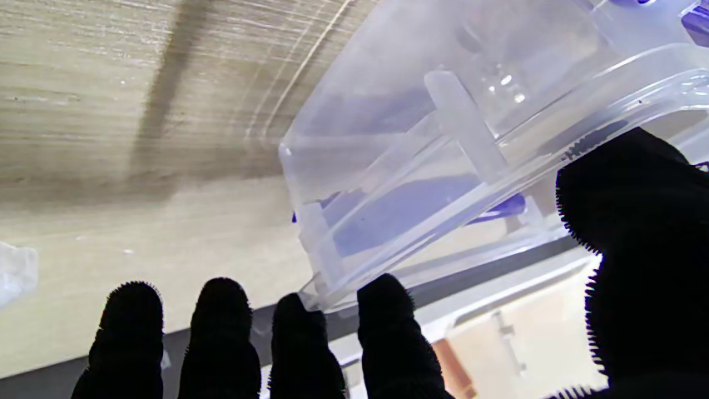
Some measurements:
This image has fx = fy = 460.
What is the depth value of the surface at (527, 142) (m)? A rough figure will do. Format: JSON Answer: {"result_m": 0.08}
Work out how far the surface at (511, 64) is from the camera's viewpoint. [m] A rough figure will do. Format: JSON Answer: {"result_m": 0.08}
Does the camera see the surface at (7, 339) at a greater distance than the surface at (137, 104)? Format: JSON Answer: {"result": true}
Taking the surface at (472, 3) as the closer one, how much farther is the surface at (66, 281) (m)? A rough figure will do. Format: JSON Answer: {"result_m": 0.14}
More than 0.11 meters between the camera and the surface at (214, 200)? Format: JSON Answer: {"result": true}
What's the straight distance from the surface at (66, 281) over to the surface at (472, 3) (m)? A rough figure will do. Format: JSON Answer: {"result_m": 0.24}
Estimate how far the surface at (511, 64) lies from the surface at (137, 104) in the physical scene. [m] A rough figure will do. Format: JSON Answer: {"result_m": 0.10}
